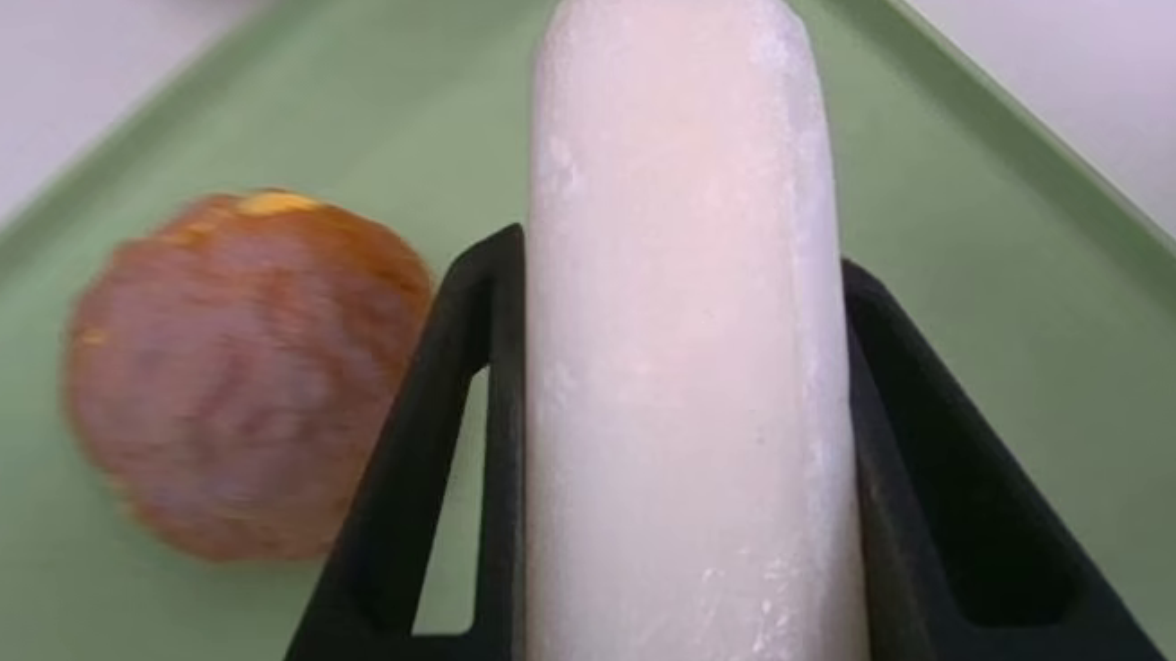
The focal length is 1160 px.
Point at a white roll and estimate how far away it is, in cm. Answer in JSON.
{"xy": [695, 616], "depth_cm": 8.8}
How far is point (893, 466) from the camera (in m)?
0.093
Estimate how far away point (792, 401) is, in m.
0.094
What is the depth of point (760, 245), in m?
0.099
